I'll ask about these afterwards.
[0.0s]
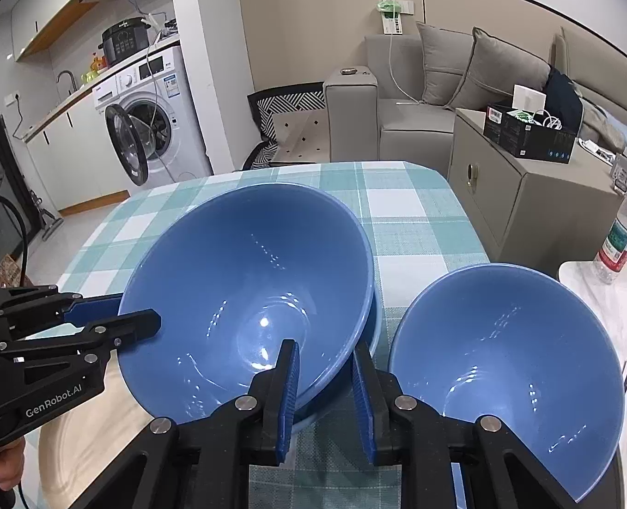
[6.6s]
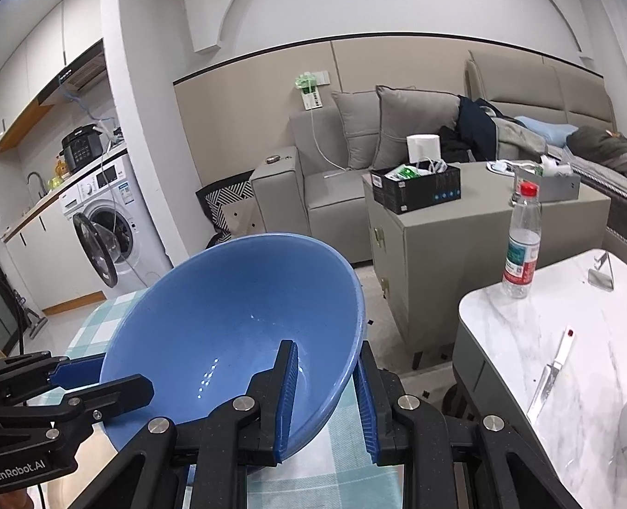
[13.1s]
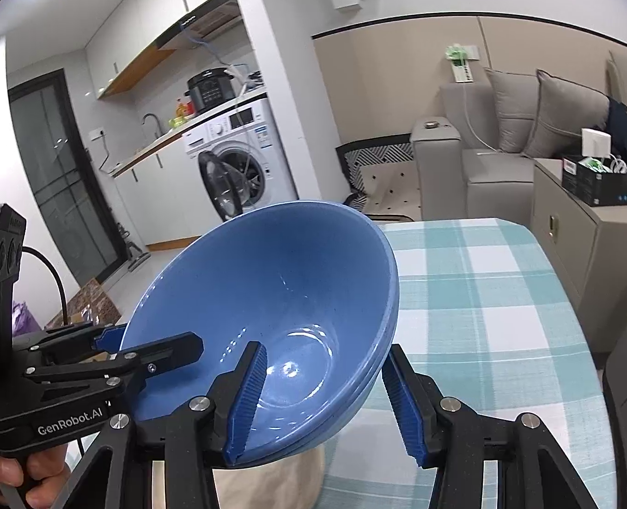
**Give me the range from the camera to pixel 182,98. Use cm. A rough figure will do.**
~200 centimeters

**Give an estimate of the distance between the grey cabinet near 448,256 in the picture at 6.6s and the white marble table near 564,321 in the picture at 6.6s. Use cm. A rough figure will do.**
~29 centimeters

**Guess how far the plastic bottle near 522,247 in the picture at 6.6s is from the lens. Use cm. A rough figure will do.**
~40 centimeters

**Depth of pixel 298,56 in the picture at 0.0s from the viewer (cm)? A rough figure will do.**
~139 centimeters

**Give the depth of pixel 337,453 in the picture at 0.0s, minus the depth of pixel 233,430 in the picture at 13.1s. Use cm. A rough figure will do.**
10 centimeters

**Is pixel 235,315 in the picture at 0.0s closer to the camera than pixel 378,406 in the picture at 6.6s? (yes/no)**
no

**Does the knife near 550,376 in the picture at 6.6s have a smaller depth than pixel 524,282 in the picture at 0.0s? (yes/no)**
no

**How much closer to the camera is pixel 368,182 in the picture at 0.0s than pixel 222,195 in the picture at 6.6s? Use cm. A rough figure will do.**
141 centimeters

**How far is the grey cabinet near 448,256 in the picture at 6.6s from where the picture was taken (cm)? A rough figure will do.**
~55 centimeters

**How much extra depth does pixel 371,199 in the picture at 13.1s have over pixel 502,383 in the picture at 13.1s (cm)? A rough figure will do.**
~169 centimeters

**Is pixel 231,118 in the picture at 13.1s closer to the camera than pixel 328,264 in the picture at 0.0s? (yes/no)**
no

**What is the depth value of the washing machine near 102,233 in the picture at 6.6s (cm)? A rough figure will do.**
~118 centimeters

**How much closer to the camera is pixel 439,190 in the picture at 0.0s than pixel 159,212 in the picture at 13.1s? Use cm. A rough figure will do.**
172 centimeters

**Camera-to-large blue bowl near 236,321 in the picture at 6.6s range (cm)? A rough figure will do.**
~20 centimeters

